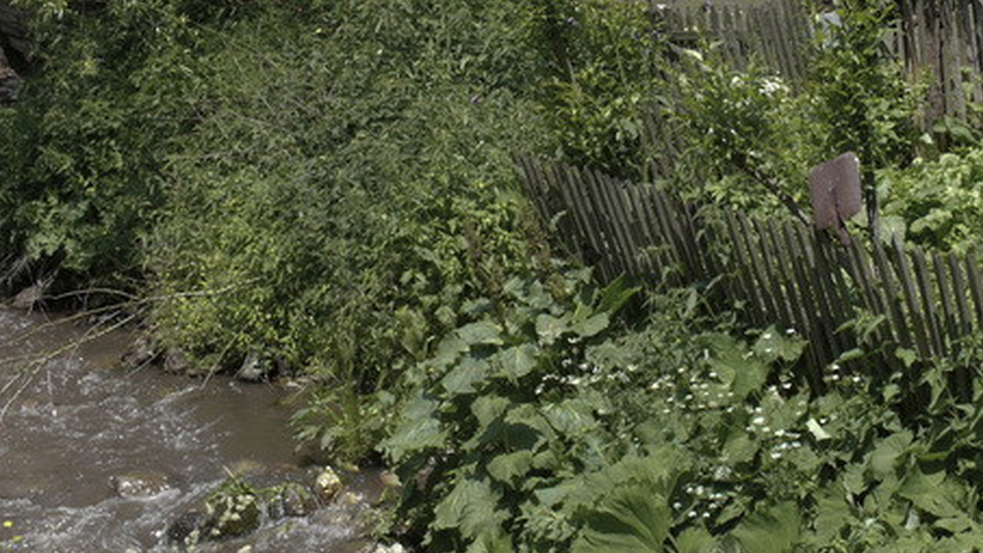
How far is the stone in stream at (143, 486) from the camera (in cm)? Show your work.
Opposite edges: (110, 485), (170, 485)
Actual span: about 29.0 cm
Apparent span = 170 - 110 = 60 px
Focal length: about 1840 px
Depth = focal length * actual span / apparent span = 1840 * 29.0 / 60 = 889.3 cm
